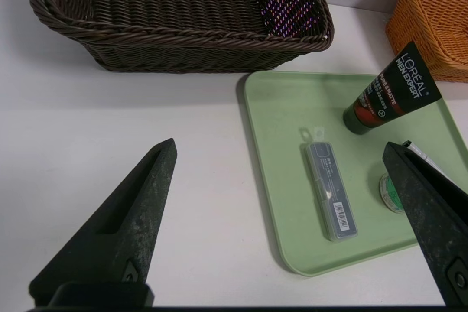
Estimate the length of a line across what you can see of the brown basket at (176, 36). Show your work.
Real span: about 26.5 cm
Edges: (67, 36), (332, 36)
Span in the image = 332 - 67 = 265 px
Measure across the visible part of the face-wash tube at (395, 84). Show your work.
Real span: about 12.1 cm
Edges: (344, 111), (427, 69)
Span in the image = sqrt((427 - 344)^2 + (111 - 69)^2) = 93 px
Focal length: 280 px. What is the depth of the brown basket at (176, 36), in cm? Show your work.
Distance = focal length * real span / span in the image = 280 * 26.5 / 265 = 28.0 cm
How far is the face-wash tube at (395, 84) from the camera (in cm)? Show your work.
Distance = focal length * real span / span in the image = 280 * 12.1 / 93 = 36.4 cm
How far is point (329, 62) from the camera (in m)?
0.457
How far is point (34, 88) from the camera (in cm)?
29.1
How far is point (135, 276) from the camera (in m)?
0.079
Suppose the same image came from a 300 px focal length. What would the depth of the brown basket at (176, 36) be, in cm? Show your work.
Distance = focal length * real span / span in the image = 300 * 26.5 / 265 = 30.0 cm
